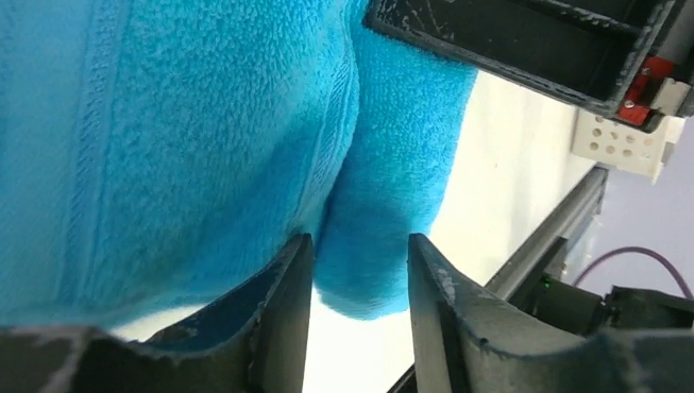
(1) I want the one farther from the camera, the spot at <201, 11> or the spot at <462, 104>.
Solution: the spot at <462, 104>
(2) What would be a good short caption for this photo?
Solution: Black gripper fingers beside soft blue towelling.
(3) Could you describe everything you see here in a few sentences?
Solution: Bright blue, fluffy towel fabric fills much of the left and middle of the view, lying on a pale surface. Two black gripper fingers reach in from the bottom, close to the fabric. On the right are an open black tray-like object with a red and metal part, a white piece with holes, and a thin purple cable.
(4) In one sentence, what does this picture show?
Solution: A black gripper is held close to folded blue towel fabric on a pale surface, with a black tray-like object nearby.
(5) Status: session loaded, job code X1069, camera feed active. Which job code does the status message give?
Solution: X1069
(6) Measured from the camera, is the towel at <173, 109> farther than the spot at <302, 214>?
Solution: no
